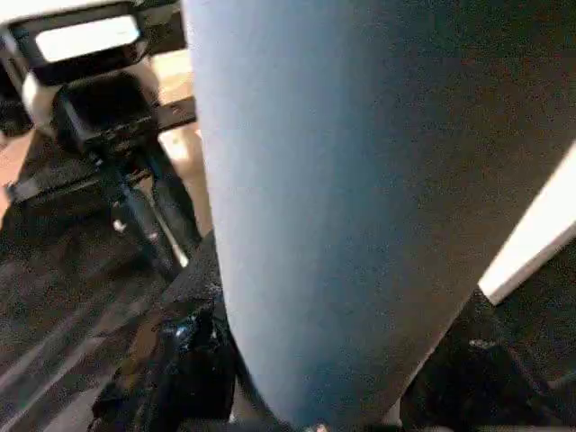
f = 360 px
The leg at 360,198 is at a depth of 2 inches.
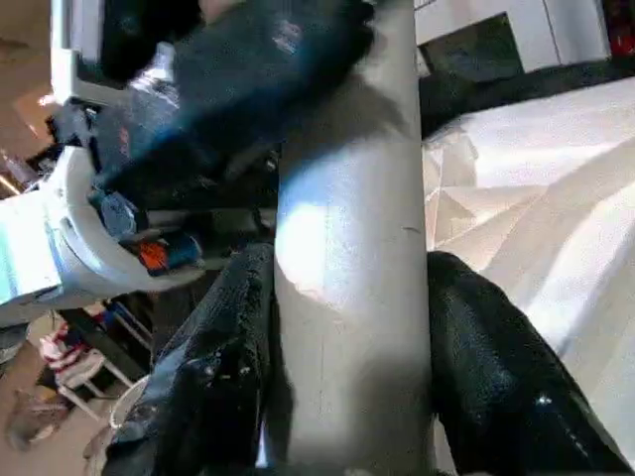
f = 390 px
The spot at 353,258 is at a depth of 3 inches.
